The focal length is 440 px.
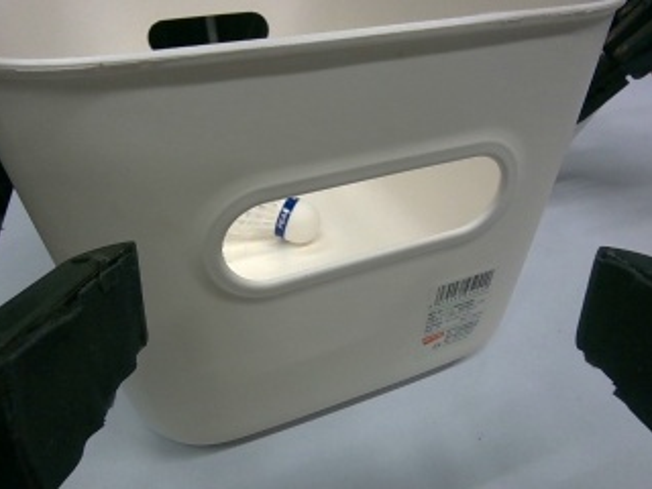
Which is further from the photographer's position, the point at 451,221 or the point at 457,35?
the point at 451,221

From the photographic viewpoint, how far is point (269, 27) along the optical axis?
321 mm

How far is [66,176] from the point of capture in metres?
0.096

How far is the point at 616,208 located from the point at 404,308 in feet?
0.755

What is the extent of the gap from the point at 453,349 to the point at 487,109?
0.361 feet

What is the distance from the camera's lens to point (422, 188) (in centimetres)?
25.3

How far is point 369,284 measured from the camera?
0.484 ft

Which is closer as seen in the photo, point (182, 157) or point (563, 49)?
point (182, 157)

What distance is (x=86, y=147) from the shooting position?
92mm

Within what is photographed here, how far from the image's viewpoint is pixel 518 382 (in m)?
0.199

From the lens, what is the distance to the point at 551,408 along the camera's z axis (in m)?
0.188

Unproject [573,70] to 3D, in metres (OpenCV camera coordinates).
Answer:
(0.072, -0.051, 0.129)

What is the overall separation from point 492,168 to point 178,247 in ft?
0.441

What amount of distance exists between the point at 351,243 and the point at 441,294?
0.111 meters

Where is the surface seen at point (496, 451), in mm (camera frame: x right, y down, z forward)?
(67, 82, 174)

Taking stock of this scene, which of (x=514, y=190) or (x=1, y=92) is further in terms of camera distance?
(x=514, y=190)

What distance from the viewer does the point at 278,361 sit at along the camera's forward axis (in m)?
0.153
